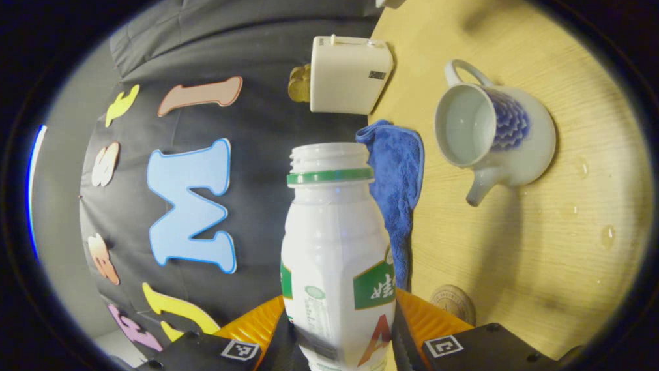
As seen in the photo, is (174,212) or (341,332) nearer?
(341,332)

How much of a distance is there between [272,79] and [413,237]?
0.53 m

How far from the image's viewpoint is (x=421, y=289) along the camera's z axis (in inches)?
9.16

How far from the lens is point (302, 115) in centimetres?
45.9

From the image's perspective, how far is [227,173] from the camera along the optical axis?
0.42 metres

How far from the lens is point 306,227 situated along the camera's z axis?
0.270 feet

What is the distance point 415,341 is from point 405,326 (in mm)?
15

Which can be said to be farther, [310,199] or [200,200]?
[200,200]

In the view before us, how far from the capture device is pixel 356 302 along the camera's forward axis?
73 mm

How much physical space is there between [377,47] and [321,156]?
335 millimetres

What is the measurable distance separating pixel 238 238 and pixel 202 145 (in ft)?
0.89

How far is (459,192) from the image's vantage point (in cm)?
18.5

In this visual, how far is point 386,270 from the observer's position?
0.08m

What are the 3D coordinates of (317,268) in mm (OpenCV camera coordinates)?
(-5, 38, 76)

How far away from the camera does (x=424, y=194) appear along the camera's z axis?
252mm

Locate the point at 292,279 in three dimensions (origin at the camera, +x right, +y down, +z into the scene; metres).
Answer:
(-0.017, 0.047, 0.082)

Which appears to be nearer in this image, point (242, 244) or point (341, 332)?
point (341, 332)

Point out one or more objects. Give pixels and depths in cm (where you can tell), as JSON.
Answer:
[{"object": "white water bottle", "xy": [336, 255]}, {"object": "round brown coaster", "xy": [452, 300], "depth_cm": 16.2}, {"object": "teapot", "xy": [493, 135], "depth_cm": 7.8}]
